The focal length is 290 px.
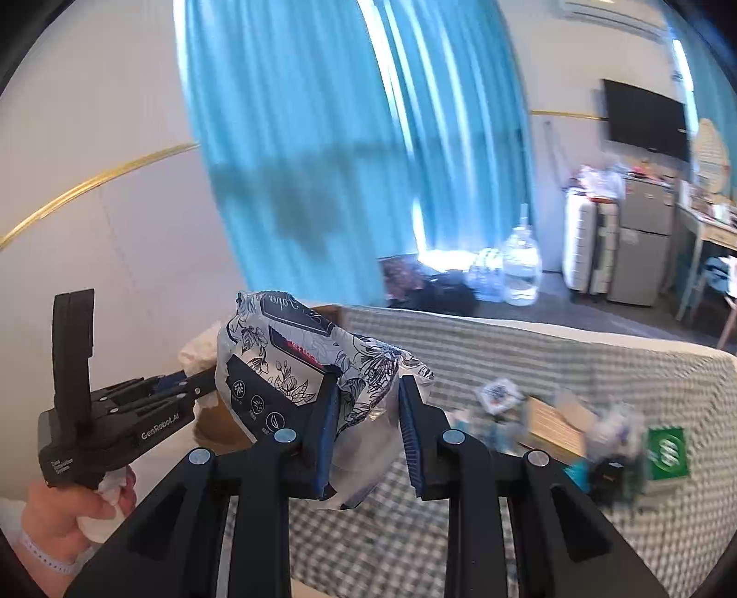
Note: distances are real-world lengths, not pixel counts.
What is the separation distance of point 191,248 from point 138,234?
0.555 ft

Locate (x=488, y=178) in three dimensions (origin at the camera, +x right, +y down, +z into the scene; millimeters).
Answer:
(855, -863, 1777)

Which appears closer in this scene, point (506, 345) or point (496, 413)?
point (496, 413)

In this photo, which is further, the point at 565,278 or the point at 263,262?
the point at 565,278

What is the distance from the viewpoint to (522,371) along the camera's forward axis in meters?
0.445

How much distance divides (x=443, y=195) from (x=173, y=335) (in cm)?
197.3

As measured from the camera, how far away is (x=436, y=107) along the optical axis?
166.4cm

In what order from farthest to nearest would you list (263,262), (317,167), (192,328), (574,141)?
(574,141)
(317,167)
(263,262)
(192,328)

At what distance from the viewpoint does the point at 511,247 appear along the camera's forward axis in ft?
4.753

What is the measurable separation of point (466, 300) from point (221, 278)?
1.340m

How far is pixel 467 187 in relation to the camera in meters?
1.896

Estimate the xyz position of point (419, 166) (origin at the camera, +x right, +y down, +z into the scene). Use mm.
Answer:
(378, -990, 1940)

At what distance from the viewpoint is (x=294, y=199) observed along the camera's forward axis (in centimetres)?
104.8

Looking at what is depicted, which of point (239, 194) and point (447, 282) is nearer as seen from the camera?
point (239, 194)

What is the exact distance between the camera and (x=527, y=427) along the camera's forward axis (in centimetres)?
29.3

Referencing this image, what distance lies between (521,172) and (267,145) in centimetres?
162.8

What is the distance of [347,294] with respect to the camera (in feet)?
4.560

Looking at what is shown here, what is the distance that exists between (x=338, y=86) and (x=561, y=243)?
1753 mm

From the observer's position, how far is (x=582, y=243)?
49.94 inches

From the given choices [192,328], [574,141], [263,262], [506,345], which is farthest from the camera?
[574,141]

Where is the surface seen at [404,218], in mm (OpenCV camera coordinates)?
(263, -589, 2008)

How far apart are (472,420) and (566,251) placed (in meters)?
1.738

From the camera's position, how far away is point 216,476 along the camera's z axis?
0.192 ft
